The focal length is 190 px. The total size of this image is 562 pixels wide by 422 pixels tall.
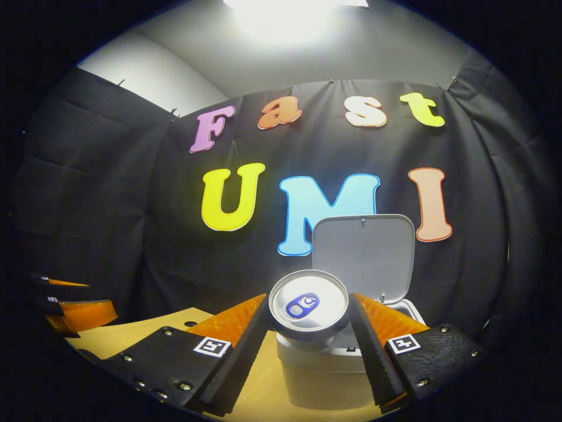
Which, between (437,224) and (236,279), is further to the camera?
(236,279)

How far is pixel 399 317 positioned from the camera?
8.0 cm

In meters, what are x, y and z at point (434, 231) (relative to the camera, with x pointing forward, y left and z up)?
(0.461, -0.503, -0.077)

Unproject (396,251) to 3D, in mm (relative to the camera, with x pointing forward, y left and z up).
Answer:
(284, -208, -83)

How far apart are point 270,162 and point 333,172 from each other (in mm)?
247

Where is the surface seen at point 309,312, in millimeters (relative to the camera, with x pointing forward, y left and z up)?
(111, -17, -80)

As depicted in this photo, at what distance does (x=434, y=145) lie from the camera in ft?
1.639

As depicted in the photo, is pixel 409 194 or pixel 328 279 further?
pixel 409 194

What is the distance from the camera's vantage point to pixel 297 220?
606mm

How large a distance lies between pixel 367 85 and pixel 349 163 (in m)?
0.540

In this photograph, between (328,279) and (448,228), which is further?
(448,228)

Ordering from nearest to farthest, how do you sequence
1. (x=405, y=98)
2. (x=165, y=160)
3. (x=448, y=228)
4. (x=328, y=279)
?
(x=328, y=279) < (x=448, y=228) < (x=405, y=98) < (x=165, y=160)

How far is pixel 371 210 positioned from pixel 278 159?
15.75 inches

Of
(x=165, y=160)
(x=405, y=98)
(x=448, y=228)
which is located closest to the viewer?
(x=448, y=228)

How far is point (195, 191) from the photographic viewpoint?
75.4 centimetres

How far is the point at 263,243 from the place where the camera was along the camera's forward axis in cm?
63.3

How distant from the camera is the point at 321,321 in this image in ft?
0.343

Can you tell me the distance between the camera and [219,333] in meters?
0.078

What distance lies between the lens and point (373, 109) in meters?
0.610

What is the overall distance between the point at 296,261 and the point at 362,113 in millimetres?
711

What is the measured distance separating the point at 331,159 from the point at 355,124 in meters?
0.214

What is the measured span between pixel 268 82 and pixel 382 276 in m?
1.619

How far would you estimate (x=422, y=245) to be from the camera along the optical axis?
468 mm
